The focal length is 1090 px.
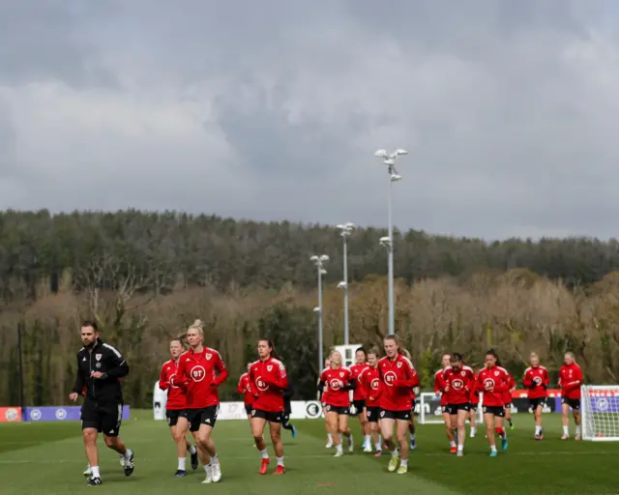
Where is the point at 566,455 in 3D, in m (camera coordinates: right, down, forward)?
(5.11, 4.15, 21.73)

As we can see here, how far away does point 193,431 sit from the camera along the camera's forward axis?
1608 cm

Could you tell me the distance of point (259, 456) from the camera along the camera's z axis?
879 inches

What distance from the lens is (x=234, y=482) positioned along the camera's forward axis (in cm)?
1574

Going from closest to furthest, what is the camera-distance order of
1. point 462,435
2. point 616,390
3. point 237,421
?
point 462,435
point 616,390
point 237,421

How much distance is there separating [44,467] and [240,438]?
1279cm

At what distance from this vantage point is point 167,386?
17.6 metres

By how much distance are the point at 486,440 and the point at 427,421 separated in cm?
1743

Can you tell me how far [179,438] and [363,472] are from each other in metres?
3.14

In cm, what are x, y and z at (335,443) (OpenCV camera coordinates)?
(52, 400, 2231)

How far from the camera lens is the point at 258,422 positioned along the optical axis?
16.8 m

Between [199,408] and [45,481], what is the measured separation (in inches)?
108

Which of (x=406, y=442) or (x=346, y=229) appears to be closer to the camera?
(x=406, y=442)

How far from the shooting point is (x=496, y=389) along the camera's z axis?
23125mm

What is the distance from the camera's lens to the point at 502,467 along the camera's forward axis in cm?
1855

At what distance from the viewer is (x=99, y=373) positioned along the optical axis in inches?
599

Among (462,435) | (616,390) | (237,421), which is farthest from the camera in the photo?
(237,421)

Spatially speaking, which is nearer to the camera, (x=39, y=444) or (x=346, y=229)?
(x=39, y=444)

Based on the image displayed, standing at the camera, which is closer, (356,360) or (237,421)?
(356,360)

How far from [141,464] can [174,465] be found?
77 centimetres

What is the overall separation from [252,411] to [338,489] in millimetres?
3070

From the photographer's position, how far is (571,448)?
80.3ft

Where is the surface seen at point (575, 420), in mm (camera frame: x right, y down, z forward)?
(7064, 4577, 28953)
